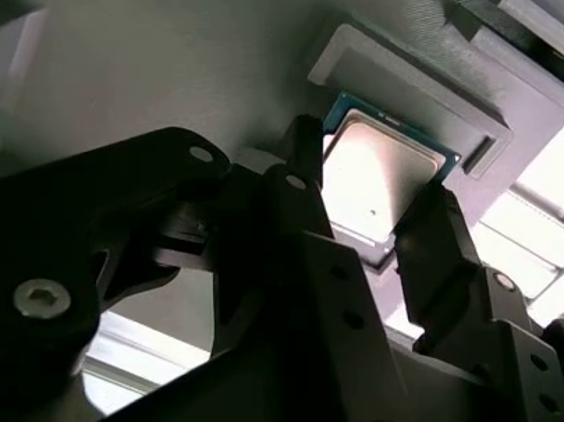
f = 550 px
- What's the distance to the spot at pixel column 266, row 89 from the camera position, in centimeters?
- 15.9 cm
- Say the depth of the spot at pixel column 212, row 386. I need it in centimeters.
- 7.0 cm
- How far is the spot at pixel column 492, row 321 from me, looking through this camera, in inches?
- 4.1 in
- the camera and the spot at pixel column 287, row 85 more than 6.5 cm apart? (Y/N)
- Y
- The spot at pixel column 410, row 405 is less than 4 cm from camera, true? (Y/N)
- N
